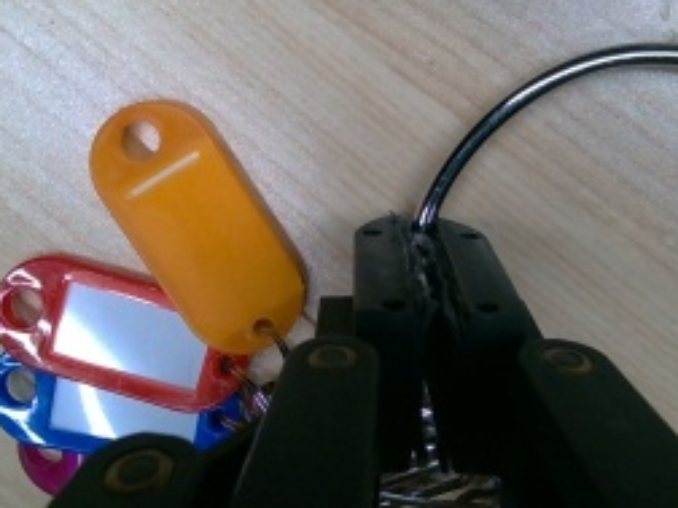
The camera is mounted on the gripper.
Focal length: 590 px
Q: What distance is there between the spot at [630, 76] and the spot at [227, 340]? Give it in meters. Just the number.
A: 0.083
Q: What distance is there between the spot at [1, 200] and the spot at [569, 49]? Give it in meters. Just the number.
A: 0.104
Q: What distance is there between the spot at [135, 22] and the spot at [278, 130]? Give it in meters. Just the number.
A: 0.029
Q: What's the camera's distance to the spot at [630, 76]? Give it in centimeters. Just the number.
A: 9.6
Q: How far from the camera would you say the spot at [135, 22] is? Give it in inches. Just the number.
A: 3.9
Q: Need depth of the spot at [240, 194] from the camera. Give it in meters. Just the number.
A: 0.102
